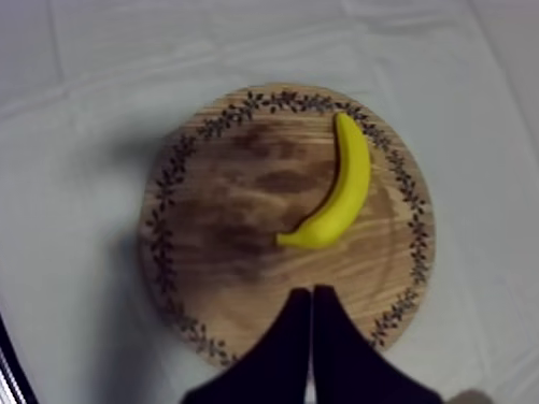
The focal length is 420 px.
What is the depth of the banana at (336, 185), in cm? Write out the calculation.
Actual span: about 12.8 cm
Edge pixels: (306, 249), (362, 133)
Span in pixels = sqrt((362 - 306)^2 + (249 - 133)^2) = 129 px
Depth = focal length * actual span / span in pixels = 420 * 12.8 / 129 = 41.7 cm
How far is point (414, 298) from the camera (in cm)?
43.8
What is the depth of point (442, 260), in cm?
47.0
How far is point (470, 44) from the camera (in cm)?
52.7
